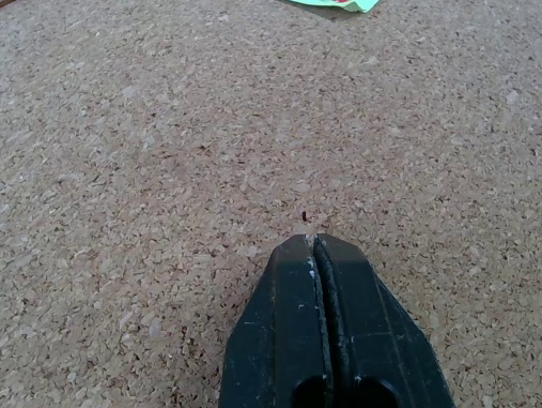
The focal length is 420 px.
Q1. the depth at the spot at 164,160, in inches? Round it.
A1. 5 inches.

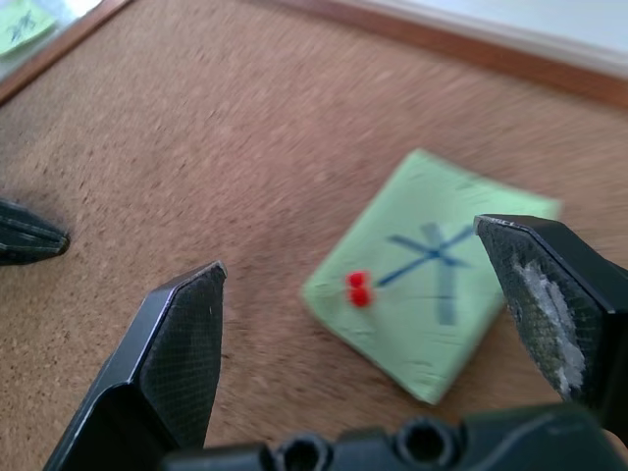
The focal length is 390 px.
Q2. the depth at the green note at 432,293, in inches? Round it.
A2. 5 inches.

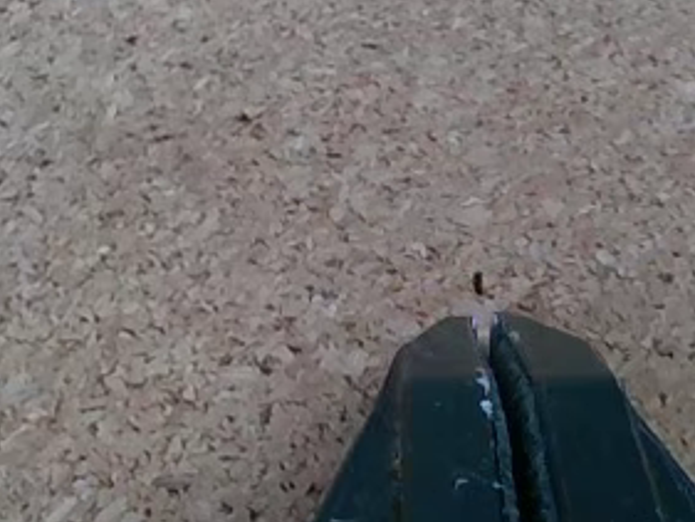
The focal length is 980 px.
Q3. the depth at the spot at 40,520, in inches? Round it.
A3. 4 inches.

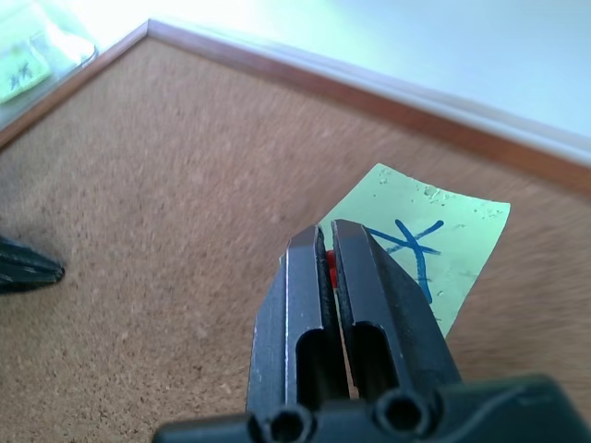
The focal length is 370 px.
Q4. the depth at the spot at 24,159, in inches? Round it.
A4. 9 inches.

